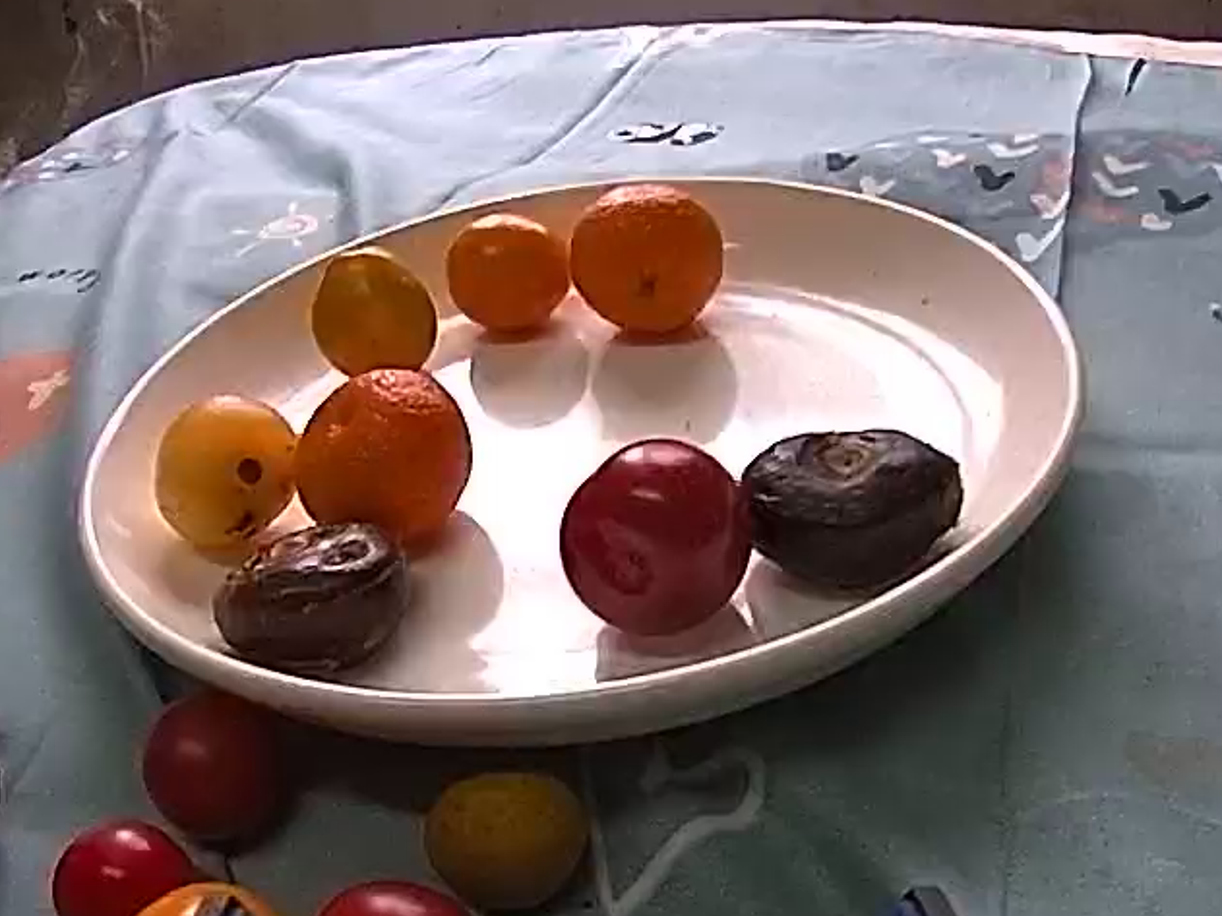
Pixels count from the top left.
> Suppose a haze effect is added that grows stronger toward the top of the picture; which of the dark brown fruit seen at (x=310, y=601) or the orange seen at (x=645, y=243) looks hazier?
the orange
> If the orange seen at (x=645, y=243) is struck on the side facing toward the dark brown fruit seen at (x=310, y=601), which way does it get knocked from the camera's view, left or right?
right
> To make space for a caption beside the dark brown fruit seen at (x=310, y=601), away from the orange seen at (x=645, y=243), should the image be padded on the right or left edge?
left
> If each object's y is its pixel distance from the top edge of the image, which is nearer zero, the orange seen at (x=645, y=243) or the dark brown fruit seen at (x=310, y=601)?
the orange
